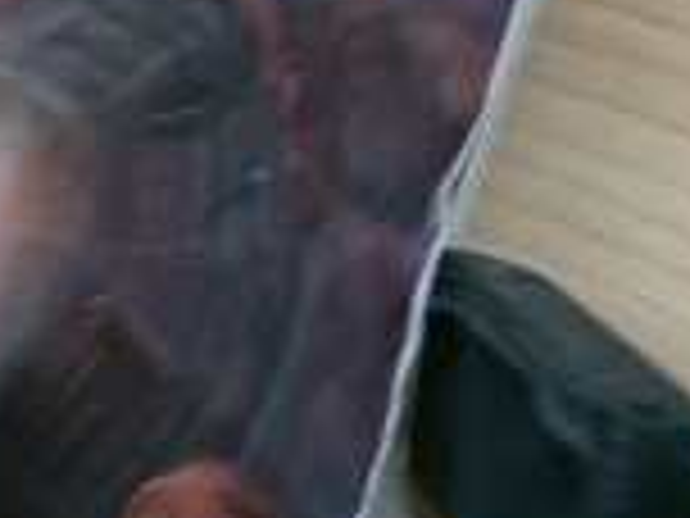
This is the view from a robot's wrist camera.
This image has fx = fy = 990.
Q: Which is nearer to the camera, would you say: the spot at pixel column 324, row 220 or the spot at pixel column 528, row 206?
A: The spot at pixel column 324, row 220
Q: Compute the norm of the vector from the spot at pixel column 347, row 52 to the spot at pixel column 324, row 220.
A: Roughly 0.7 in
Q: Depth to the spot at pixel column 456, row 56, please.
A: Roughly 4.0 in
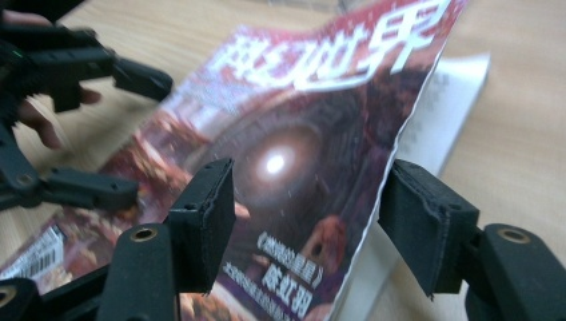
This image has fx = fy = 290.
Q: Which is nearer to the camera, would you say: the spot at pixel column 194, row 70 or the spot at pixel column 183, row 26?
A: The spot at pixel column 194, row 70
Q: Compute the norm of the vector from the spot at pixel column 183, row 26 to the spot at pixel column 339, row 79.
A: Roughly 8.2 in
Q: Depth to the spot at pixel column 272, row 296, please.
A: Roughly 4.5 in
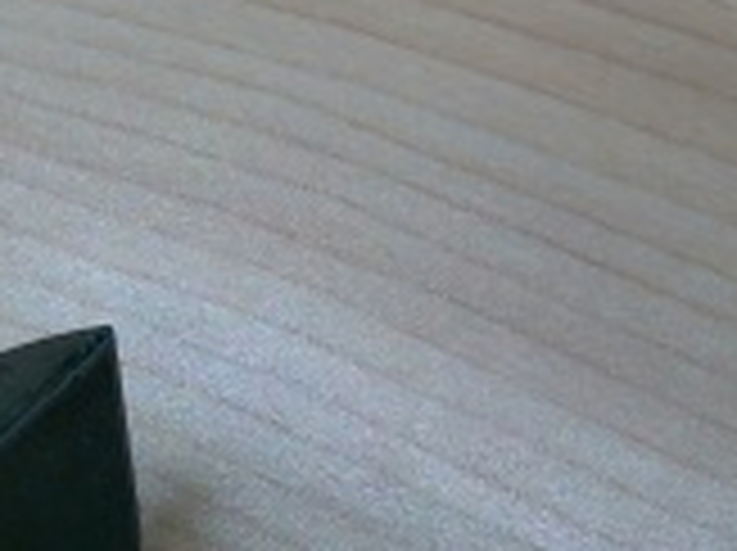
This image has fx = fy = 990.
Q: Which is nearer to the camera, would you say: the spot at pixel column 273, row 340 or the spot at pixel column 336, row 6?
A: The spot at pixel column 273, row 340
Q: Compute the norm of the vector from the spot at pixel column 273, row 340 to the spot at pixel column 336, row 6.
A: Roughly 2.0 in
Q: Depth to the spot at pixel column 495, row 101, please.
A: Roughly 5.0 in
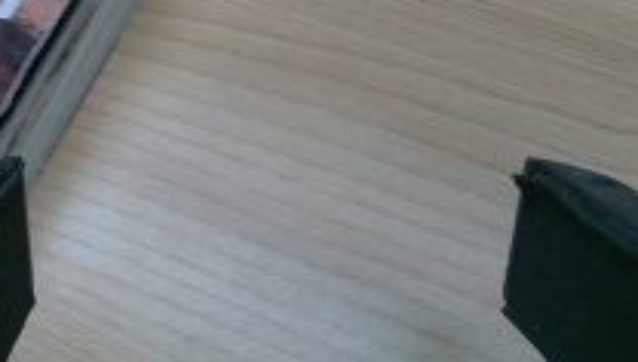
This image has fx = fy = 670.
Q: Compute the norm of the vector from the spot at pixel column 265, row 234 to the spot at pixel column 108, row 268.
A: Roughly 1.5 in
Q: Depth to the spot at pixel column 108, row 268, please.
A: Roughly 5.9 in
